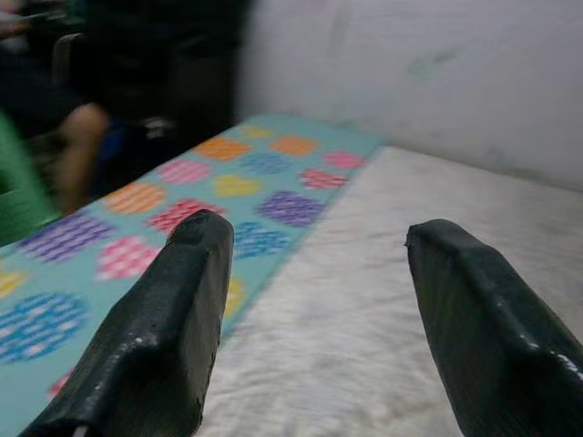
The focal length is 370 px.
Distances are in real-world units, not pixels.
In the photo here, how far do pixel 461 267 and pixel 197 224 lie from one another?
2.28 inches

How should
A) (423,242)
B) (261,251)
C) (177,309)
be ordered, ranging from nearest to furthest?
(177,309), (423,242), (261,251)

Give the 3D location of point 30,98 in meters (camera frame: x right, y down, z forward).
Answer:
(-0.698, -0.318, 1.008)

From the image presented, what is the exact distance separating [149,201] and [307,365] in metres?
0.540

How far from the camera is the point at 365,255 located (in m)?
0.784

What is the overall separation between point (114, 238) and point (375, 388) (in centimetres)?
56.3

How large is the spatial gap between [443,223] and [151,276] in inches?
2.84

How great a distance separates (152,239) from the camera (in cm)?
76.1

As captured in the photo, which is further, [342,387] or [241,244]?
[241,244]

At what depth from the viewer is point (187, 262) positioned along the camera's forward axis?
7.0cm

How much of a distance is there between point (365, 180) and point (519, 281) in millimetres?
1015

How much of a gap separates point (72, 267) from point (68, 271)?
0.012 metres

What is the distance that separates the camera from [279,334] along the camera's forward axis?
597 mm

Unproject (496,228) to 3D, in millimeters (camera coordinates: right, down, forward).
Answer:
(510, 29, 911)

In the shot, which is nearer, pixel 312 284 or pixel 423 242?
pixel 423 242

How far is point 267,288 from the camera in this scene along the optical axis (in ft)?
2.232

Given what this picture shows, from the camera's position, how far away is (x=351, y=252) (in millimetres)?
789

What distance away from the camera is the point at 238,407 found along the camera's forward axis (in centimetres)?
49.4

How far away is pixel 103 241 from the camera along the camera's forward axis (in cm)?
74.2

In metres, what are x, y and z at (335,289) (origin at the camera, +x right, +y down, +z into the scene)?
(0.087, 0.136, 0.693)

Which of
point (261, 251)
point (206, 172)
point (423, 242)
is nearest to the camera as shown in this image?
point (423, 242)

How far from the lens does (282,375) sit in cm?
53.8

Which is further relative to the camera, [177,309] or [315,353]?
[315,353]
